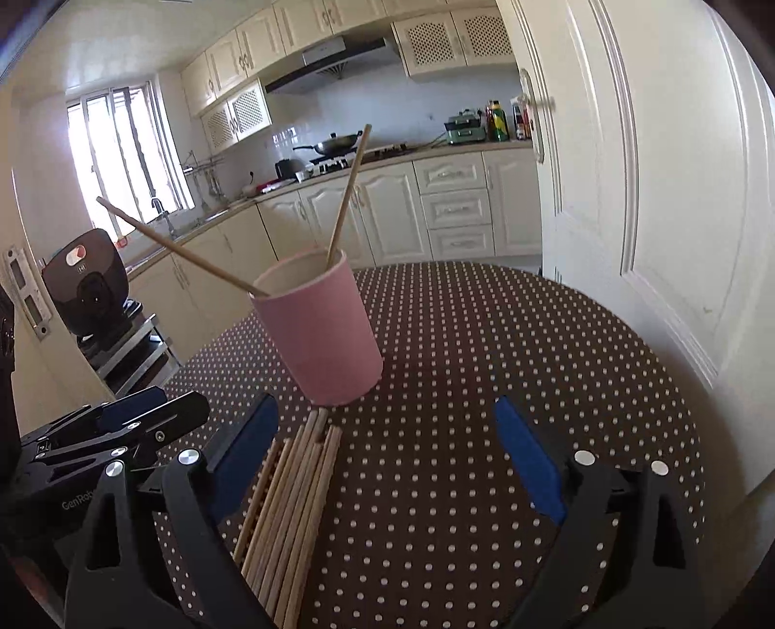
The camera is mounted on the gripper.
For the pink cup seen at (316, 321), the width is 72 mm.
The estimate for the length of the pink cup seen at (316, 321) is 129 mm.
